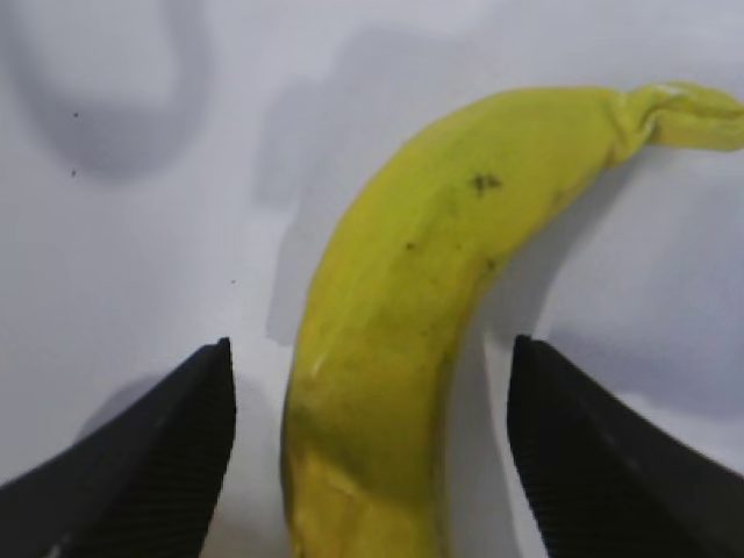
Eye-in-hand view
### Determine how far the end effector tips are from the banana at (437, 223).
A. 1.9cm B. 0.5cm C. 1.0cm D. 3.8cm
D

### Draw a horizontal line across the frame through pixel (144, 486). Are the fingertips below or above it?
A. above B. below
A

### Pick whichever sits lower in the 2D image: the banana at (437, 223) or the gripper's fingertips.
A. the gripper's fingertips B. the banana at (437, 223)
A

